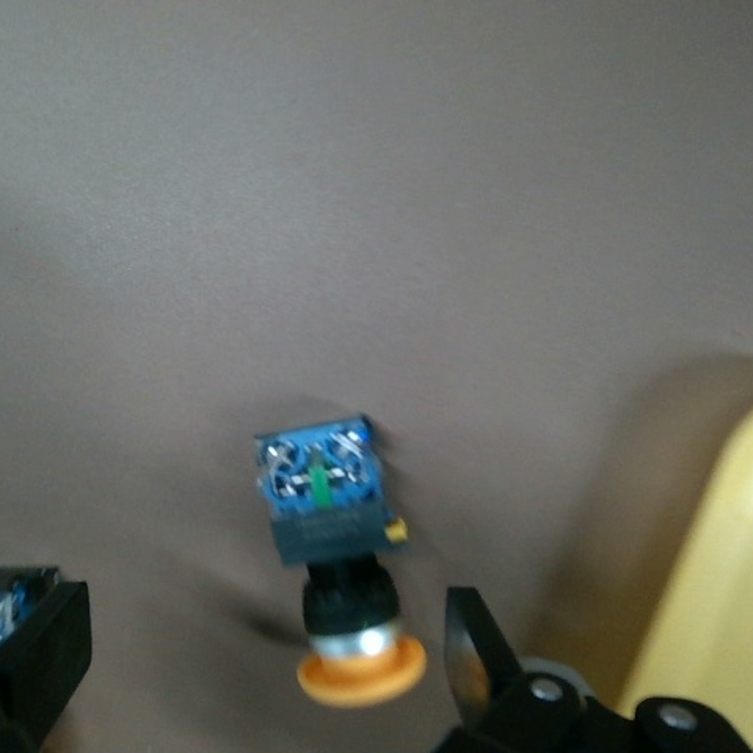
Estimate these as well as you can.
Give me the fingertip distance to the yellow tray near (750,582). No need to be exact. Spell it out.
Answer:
One hundred fifty-two millimetres.
